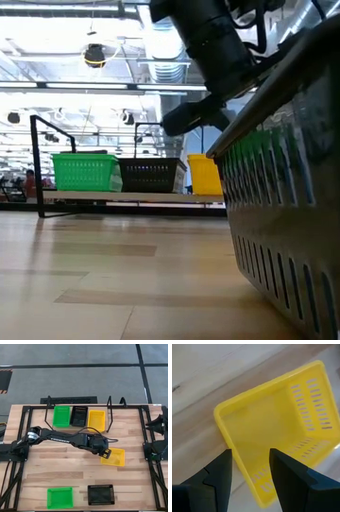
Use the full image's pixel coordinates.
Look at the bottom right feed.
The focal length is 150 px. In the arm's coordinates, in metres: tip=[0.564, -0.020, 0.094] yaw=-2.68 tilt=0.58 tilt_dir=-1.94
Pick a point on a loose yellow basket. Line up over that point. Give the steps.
Loose yellow basket: at (282, 428)
Where the gripper would land: (214, 446)
Error right in the picture ≈ 0.105 m
Error up in the picture ≈ 0.024 m
Picture right, in the arm's axes = (cos(yaw), sin(yaw)) = (cos(-2.68), sin(-2.68)) = (-0.895, -0.445)
Picture up, in the arm's axes = (-sin(yaw), cos(yaw)) = (0.445, -0.895)
Move = error right * picture right + error up * picture up = 0.105 * (-0.895, -0.445) + 0.024 * (0.445, -0.895) = (-0.083, -0.068) m
Target = tip + move = (0.564, -0.020) + (-0.083, -0.068) = (0.481, -0.088) m
Length of the move = sqrt((-0.083)^2 + (-0.068)^2) = 0.107 m
Already lined up (within 0.02 m)? 0.107 >= 0.02, so no
